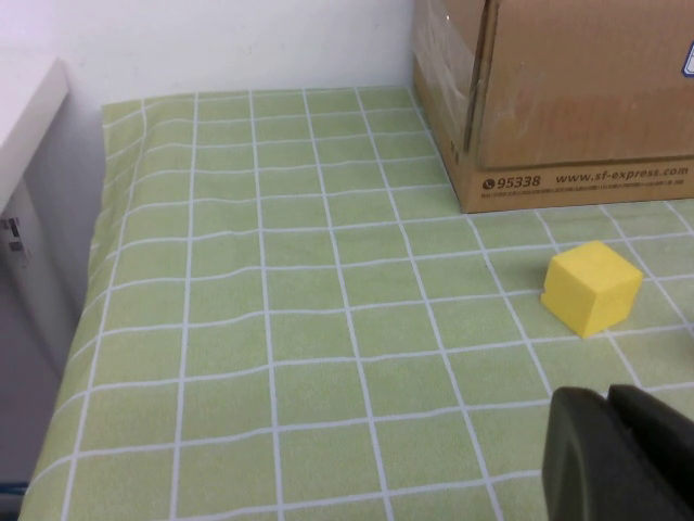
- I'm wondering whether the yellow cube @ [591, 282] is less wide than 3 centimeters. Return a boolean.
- False
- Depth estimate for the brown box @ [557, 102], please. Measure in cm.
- It's roughly 41.0 centimeters from the lens.
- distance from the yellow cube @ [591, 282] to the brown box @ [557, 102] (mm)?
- It's about 121 millimeters.
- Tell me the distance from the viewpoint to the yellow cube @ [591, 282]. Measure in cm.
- The yellow cube @ [591, 282] sits about 36.4 centimeters away.
